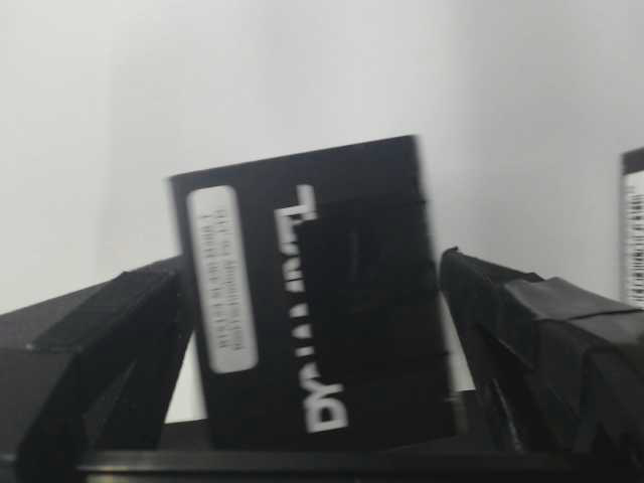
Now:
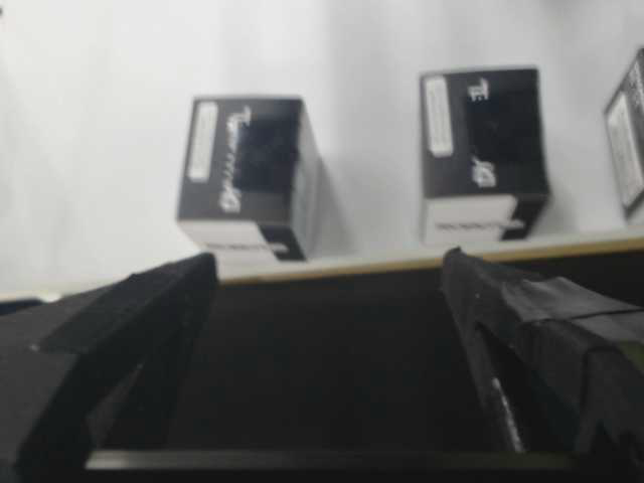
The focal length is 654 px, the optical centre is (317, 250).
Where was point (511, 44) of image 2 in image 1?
out of view
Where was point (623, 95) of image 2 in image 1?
out of view
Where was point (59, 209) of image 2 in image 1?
out of view
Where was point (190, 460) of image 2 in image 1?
on the gripper
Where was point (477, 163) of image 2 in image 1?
out of view
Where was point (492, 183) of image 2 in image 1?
out of view
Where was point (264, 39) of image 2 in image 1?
out of view
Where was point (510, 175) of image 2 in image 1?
out of view
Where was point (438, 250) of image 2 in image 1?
hidden
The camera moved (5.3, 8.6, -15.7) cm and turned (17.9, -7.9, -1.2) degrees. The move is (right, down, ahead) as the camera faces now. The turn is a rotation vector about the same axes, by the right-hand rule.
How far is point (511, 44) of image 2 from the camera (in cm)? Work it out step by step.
Match in image 1: out of view, so can't triangulate
Depth ≈ 33.0 cm
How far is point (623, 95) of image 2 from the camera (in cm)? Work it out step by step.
Match in image 1: out of view, so can't triangulate
Depth ≈ 28.5 cm
